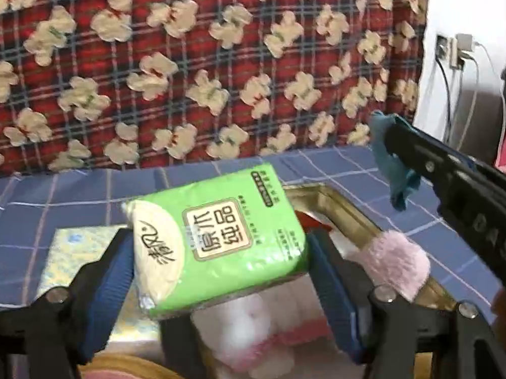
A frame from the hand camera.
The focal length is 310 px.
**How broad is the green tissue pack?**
I'd say 64 mm.

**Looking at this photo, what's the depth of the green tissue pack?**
Close to 111 mm.

